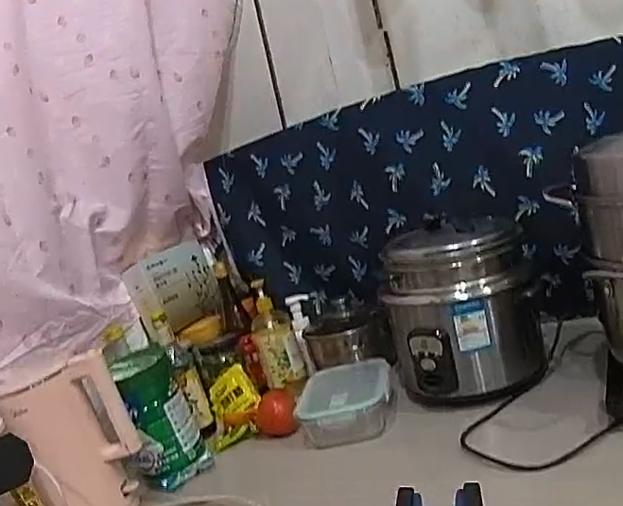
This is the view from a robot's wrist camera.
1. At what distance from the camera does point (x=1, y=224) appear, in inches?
34.9 inches
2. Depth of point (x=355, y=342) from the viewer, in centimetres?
110.1 centimetres
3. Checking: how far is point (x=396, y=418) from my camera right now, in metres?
0.905 metres
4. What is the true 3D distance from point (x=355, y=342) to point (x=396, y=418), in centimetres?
22.3 centimetres
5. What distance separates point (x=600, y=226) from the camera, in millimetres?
679 millimetres
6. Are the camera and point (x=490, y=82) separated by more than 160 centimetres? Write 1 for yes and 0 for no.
0
